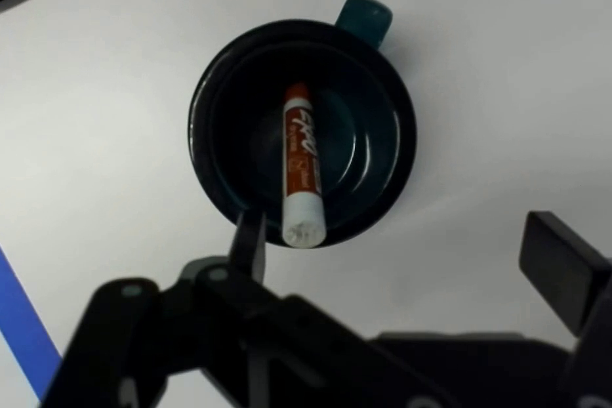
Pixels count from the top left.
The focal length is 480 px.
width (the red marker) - 1.5 cm
